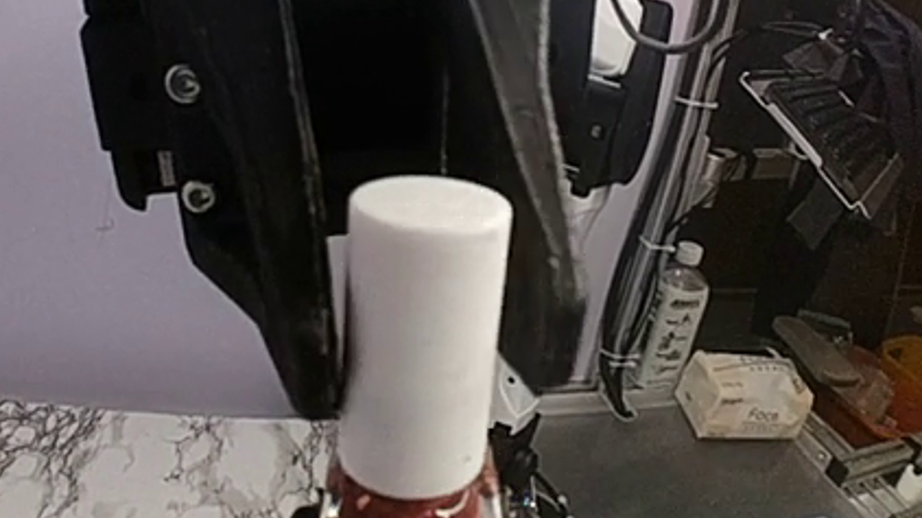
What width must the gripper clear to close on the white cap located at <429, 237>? around 1.4 centimeters
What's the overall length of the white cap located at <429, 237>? around 3.3 centimeters
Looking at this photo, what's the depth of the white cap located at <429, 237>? around 6.5 centimeters
